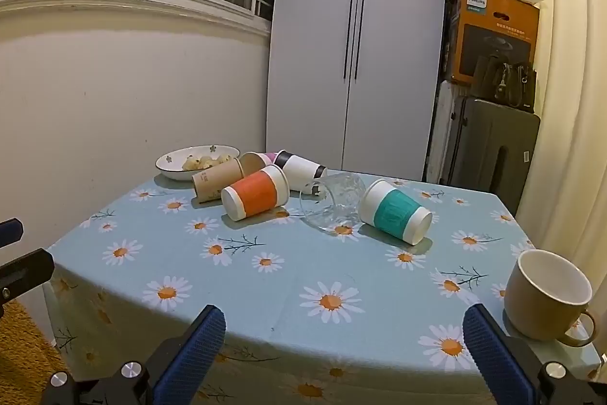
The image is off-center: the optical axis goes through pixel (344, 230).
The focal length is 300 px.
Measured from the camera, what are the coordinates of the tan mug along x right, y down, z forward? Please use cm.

(19.3, 7.4, 23.1)

